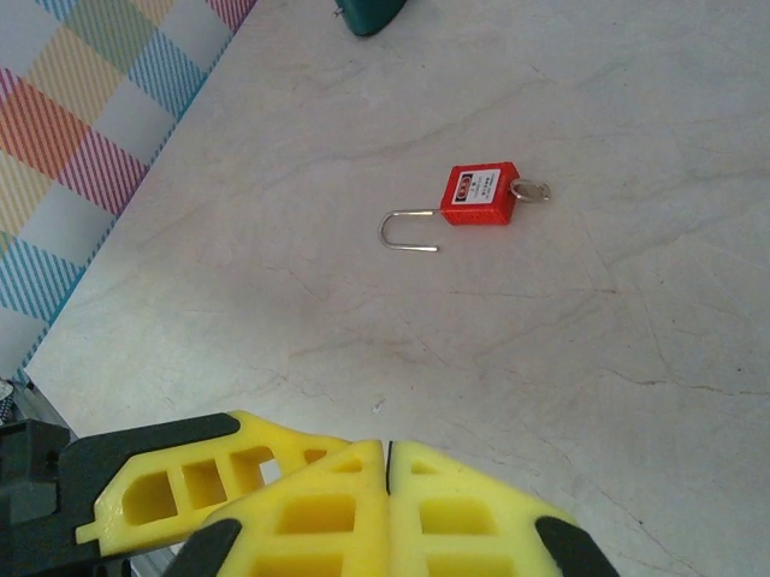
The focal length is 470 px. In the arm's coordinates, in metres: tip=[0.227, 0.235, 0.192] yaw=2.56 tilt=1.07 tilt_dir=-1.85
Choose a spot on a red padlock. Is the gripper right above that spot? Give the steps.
Red padlock: pixel (483, 192)
Going straight down, the gripper lands at: (566, 525)
Gap right in the picture ≈ -0.010 m
Gap up in the picture ≈ 0.199 m
Picture right, in the arm's axes = (cos(yaw), sin(yaw)) = (cos(2.56), sin(2.56)) = (-0.836, 0.549)
Picture up, in the arm's axes = (-sin(yaw), cos(yaw)) = (-0.549, -0.836)
Move = gap right × picture right + gap up × picture up = -0.010 × (-0.836, 0.549) + 0.199 × (-0.549, -0.836) = (-0.101, -0.172) m
Target = tip + move = (0.227, 0.235) + (-0.101, -0.172) = (0.126, 0.063) m
Length of the move = √((-0.101)² + (-0.172)²) = 0.199 m
Lined up (within 0.02 m)? 0.199 ≥ 0.02, so no
